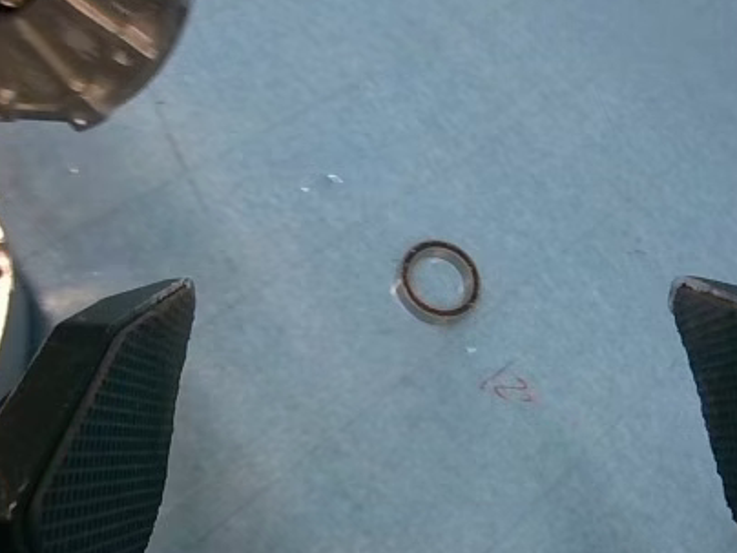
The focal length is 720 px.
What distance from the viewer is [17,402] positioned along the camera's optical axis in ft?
0.225

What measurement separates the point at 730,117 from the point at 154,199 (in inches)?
8.49

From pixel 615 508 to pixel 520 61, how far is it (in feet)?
0.495

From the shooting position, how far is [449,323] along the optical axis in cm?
19.9

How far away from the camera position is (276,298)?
0.618ft

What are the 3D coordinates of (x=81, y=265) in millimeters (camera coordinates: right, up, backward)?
(-71, 3, -178)

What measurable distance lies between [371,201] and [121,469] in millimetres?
142

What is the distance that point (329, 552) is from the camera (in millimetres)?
167

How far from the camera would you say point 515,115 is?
242 millimetres

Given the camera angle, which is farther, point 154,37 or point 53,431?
point 154,37

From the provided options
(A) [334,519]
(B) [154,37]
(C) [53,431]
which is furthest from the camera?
(A) [334,519]

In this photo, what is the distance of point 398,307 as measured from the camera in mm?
197

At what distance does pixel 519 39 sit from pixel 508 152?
0.179 ft

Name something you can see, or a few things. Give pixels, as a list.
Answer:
- tiny thin ring (438,280)

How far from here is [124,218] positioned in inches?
7.31

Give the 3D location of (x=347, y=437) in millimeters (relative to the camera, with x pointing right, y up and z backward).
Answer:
(-5, -39, -179)

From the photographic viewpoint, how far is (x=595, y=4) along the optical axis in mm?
281

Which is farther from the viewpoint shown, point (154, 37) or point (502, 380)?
point (502, 380)
